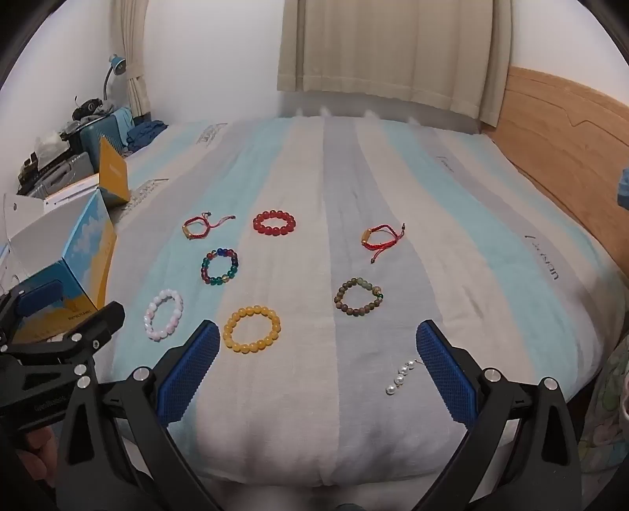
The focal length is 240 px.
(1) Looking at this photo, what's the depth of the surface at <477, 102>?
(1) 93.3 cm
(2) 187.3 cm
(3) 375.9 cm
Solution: 1
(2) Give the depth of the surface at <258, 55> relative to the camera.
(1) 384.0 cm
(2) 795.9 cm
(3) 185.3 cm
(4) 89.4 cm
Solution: 4
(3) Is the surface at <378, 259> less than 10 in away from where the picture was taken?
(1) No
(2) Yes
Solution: 1
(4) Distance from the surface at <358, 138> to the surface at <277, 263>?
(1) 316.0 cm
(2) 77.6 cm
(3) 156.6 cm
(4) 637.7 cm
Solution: 2
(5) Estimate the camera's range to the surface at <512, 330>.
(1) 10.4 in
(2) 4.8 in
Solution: 1
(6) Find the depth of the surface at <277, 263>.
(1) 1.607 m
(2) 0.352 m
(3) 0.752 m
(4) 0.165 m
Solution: 2
